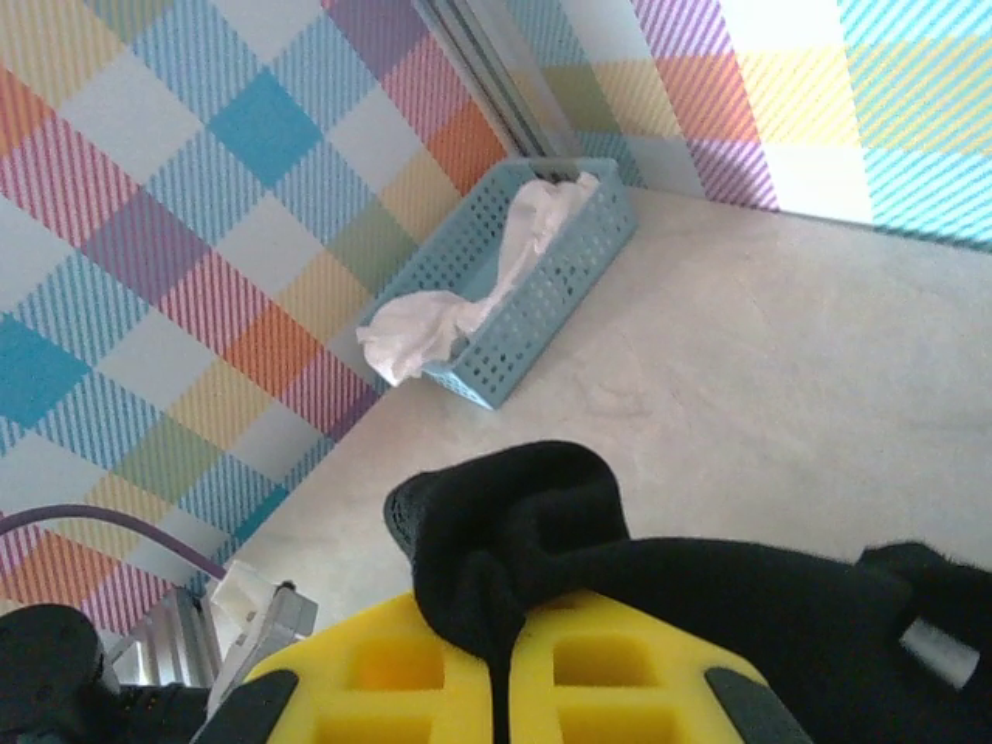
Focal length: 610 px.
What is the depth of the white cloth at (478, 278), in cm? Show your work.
Physical size ≈ 30.8 cm
Endpoints: (373, 368), (595, 179)
Size in the image = √((595 − 373)² + (368 − 179)²) = 292 px
Depth = focal length × physical size ÷ size in the image = 610 × 30.8 ÷ 292 = 64.3 cm
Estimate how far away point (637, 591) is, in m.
0.08
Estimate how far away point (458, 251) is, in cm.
76.8
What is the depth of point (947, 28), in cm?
35.8
